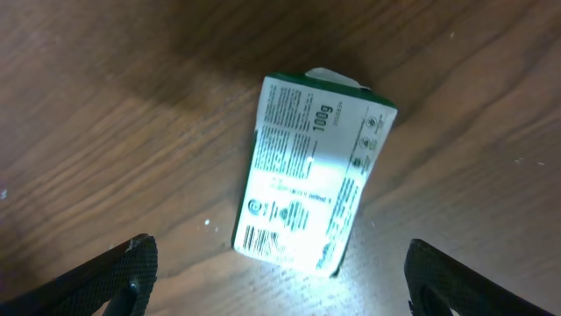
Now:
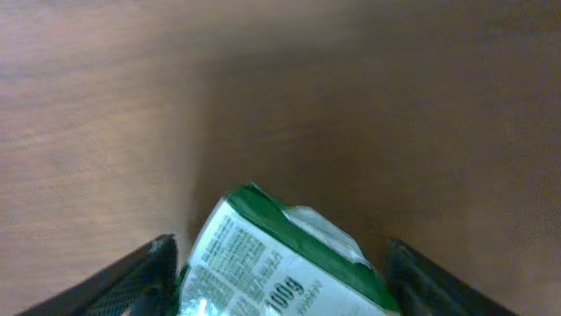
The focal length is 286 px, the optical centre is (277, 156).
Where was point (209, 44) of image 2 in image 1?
out of view
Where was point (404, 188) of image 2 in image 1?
[126, 42]
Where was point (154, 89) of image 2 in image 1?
out of view
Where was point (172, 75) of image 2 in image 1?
out of view
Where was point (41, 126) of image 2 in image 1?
out of view
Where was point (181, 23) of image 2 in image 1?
out of view
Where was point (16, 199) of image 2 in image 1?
out of view
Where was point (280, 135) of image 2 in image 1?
[45, 43]
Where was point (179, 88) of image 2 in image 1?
out of view
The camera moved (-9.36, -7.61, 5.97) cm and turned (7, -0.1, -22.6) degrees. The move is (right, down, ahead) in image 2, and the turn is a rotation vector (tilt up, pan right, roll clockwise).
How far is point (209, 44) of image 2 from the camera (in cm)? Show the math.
In image 1: out of view, so can't triangulate
Depth by eye ≈ 9.8 cm
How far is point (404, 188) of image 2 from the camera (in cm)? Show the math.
In image 1: (126, 42)
Lens distortion: small
With the camera's turn undone = (126, 42) rotated by (-7, 0.1, 22.6) degrees = (180, 34)
Disparity in x = 180 - 404 = -224 px
Pixels from centre = 180 - 277 = -97 px
Depth = (focal length * move right - pixels from centre * move ahead) / disparity = (286 * (-9.36) - (-97) * 5.97) / (-224) = (-2676.96 - (-579.09)) / (-224) = -2097.87 / (-224) = 9.4 cm
